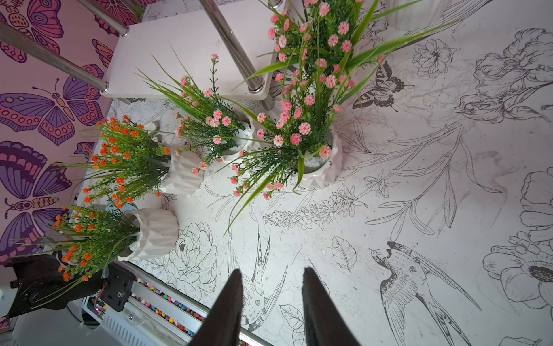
Input: What movement along the gripper's own three axes takes its tips to the pink plant at (304, 127)? Roughly is fine. Say it as you would aloud.
Output: Thirty millimetres to the right, thirty-eight millimetres up and one hundred twenty-one millimetres forward.
Input: from the fingertips, is the white pot at (158, 234) under 300 millimetres away
Output: No.
